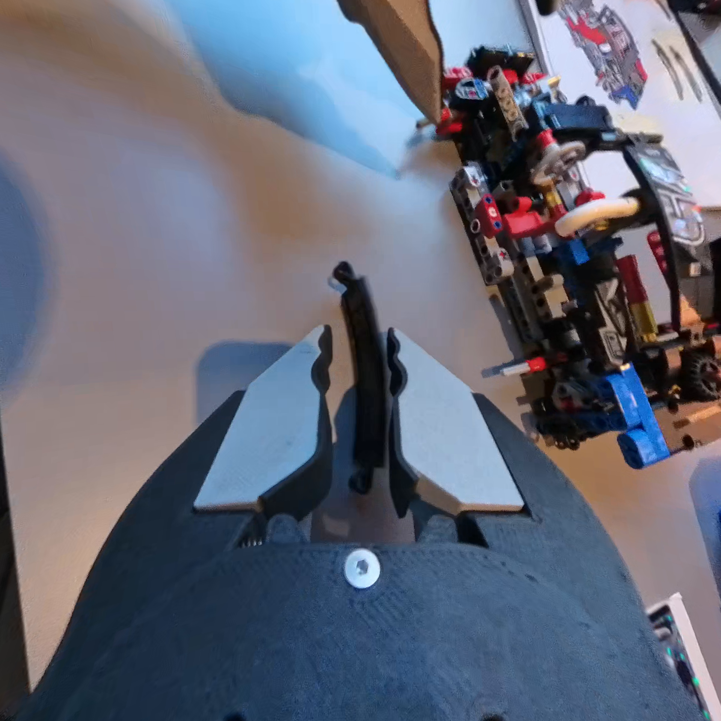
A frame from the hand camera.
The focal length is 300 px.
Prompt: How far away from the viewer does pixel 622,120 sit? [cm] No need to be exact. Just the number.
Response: 25

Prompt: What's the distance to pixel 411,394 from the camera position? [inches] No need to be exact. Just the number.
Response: 4

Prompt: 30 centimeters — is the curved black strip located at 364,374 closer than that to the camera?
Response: Yes.

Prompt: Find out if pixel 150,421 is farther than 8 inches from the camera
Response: No.

